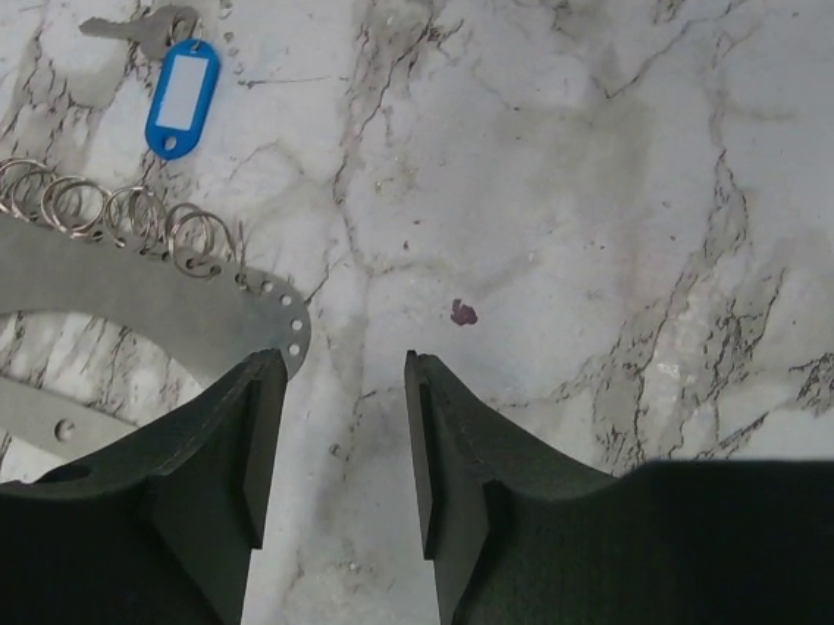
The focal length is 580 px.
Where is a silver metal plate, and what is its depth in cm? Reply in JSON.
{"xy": [19, 266], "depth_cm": 22.2}
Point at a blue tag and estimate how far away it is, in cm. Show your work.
Position in the image: (193, 65)
Endpoints: (164, 159), (199, 40)
Apparent size = sqrt((199 - 164)**2 + (159 - 40)**2) = 124 px
Actual size ~ 4.9 cm
Depth = focal length * actual size / apparent size = 580 * 4.9 / 124 = 22.9 cm
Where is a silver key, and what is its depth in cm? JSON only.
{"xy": [156, 31], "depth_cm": 23.3}
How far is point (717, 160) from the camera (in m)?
0.18
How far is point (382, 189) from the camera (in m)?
0.20
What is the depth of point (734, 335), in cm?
17.1
